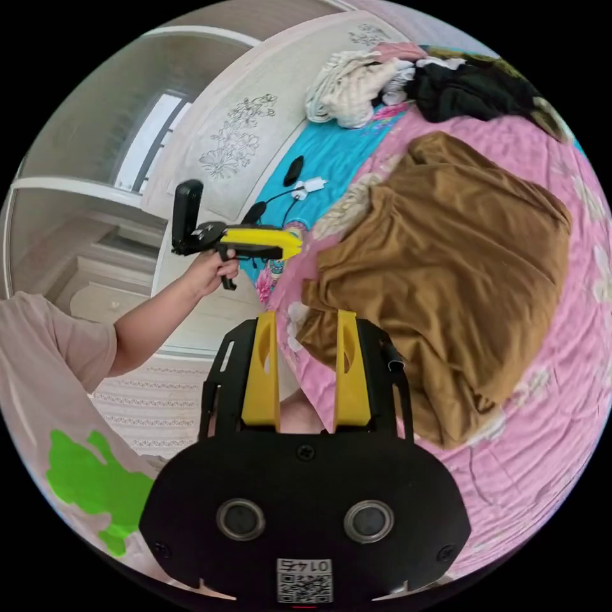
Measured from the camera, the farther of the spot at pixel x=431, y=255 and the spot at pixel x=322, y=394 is the spot at pixel x=322, y=394.
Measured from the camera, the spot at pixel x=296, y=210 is 19.1 in away.
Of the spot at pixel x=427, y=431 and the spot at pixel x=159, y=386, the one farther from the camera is the spot at pixel x=159, y=386.
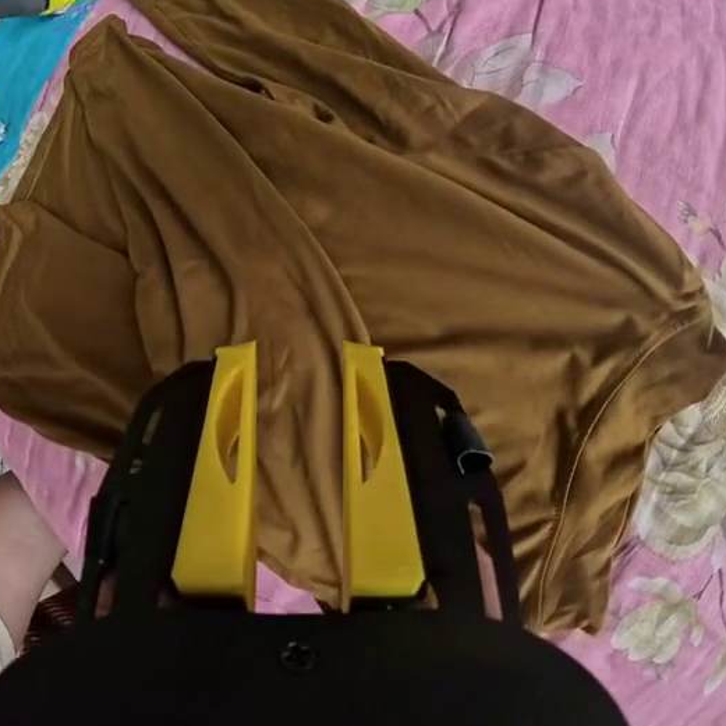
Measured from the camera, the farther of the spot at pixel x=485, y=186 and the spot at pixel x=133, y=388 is the spot at pixel x=133, y=388.
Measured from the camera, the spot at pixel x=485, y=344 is 9.0 in away.
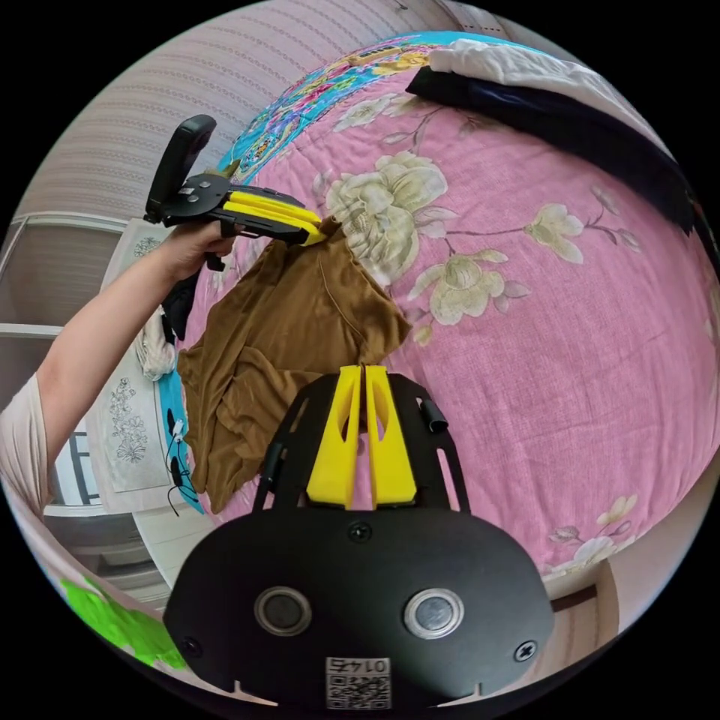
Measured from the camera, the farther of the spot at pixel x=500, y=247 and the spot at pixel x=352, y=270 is the spot at pixel x=352, y=270.
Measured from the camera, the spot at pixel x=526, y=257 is 4.8 in away.
